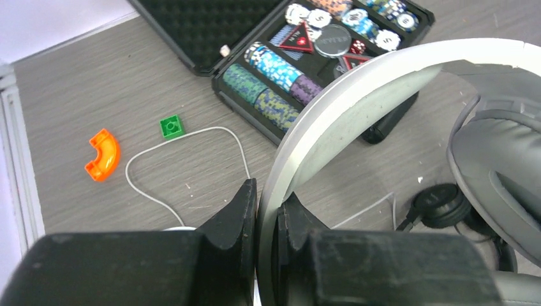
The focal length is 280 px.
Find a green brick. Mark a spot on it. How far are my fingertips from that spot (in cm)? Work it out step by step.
Where the fingertips would meet: at (265, 187), depth ≈ 14.9 cm
Green brick: at (173, 131), depth ≈ 45.9 cm
Ahead = object depth − fingertip depth = 45.9 − 14.9 = 31.0 cm
Right of the fingertips ≈ -15.9 cm
Down from the fingertips ≈ -5.7 cm
Straight-line distance = √(ahead² + right² + down²) = √(31.0² + (-15.9)² + (-5.7)²) = 35.3 cm
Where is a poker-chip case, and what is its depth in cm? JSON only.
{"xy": [200, 25], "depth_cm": 43.0}
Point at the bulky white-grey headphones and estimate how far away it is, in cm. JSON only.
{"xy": [494, 145], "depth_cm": 13.5}
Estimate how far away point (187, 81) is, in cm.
50.2
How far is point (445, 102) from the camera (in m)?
0.460
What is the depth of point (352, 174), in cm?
43.7
